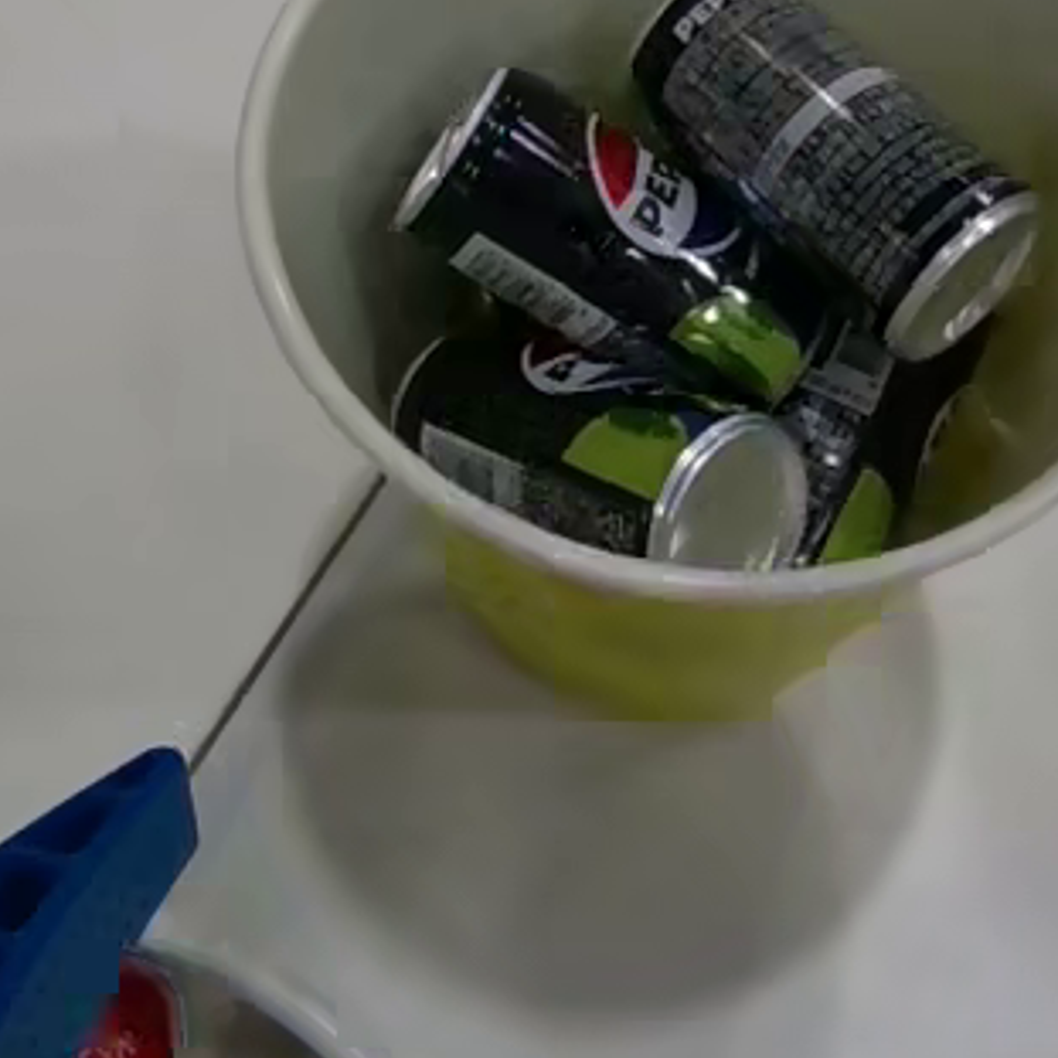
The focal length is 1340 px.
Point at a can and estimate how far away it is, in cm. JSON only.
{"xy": [913, 226], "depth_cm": 31.0}
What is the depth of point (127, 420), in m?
0.49
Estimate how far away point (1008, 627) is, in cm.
48.9
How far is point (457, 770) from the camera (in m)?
0.45
